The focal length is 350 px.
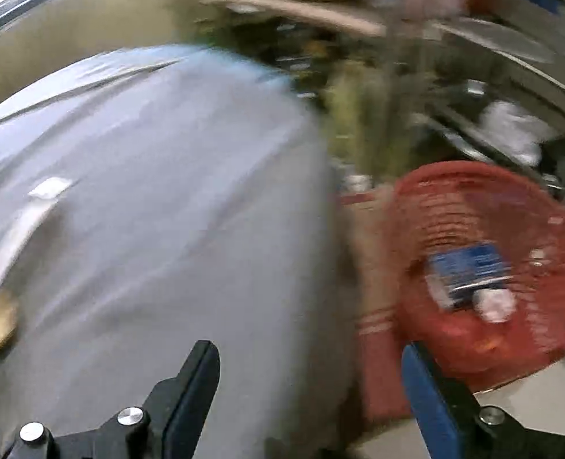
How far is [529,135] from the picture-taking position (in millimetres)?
475

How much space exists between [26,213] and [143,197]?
13.0cm

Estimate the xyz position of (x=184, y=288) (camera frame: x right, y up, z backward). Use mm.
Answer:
(-66, -39, -228)

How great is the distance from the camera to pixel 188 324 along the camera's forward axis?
211 mm

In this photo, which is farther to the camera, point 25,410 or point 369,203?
point 369,203

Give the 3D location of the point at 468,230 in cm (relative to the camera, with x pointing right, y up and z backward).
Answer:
(23.9, 0.2, -41.2)

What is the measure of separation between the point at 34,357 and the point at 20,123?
1.483ft

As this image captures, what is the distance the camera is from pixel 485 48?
0.415 meters

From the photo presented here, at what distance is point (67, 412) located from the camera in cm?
17.6

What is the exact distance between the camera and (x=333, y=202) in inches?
11.05

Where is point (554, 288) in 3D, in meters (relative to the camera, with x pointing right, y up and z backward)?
(0.310, -0.062, -0.313)

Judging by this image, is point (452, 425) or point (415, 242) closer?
point (452, 425)

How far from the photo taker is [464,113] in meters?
0.597

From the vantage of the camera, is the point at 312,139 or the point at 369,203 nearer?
the point at 312,139

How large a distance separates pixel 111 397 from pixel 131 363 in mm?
26

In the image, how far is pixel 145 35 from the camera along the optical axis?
4.376 feet

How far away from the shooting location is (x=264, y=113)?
13.18 inches

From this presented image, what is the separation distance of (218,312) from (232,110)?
222 mm

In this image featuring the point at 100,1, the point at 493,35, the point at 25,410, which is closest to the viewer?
the point at 25,410

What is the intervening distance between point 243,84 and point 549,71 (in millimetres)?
437

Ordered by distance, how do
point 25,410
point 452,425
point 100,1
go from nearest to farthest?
point 452,425
point 25,410
point 100,1

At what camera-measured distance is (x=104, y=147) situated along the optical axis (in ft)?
1.153

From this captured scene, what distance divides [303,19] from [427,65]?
0.950 feet
